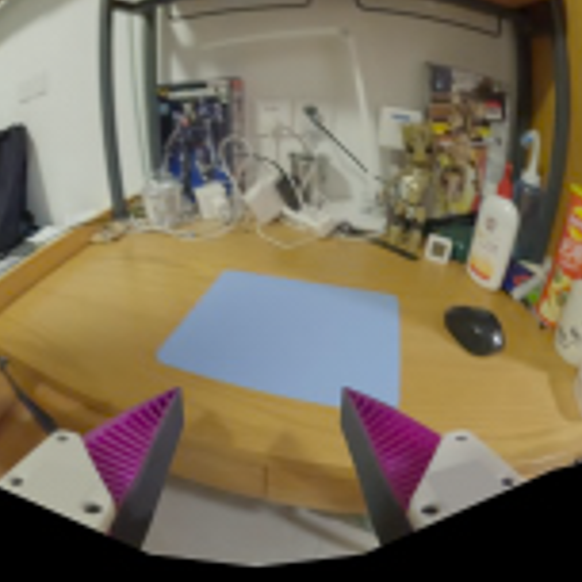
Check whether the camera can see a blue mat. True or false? true
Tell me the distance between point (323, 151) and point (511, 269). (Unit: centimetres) about 48 centimetres
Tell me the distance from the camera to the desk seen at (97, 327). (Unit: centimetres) about 40 centimetres
